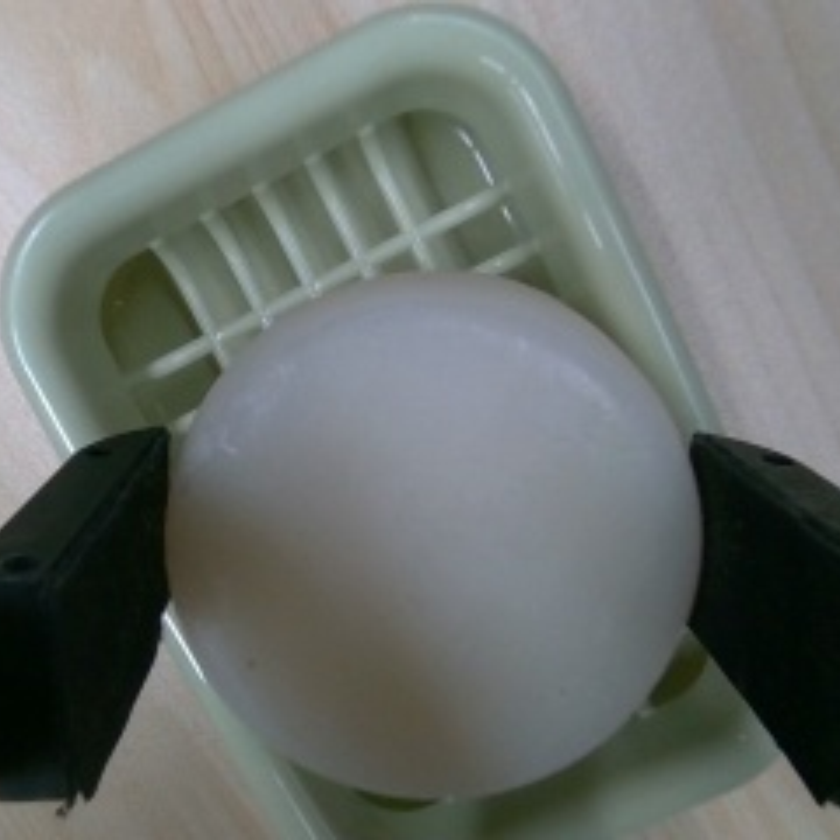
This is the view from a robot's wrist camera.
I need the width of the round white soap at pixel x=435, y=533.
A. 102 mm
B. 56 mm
B
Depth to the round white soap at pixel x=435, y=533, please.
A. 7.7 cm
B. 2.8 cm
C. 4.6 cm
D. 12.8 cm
A
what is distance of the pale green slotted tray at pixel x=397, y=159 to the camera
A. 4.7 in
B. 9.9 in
A
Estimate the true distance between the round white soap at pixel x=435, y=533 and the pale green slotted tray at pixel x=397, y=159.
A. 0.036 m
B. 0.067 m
B
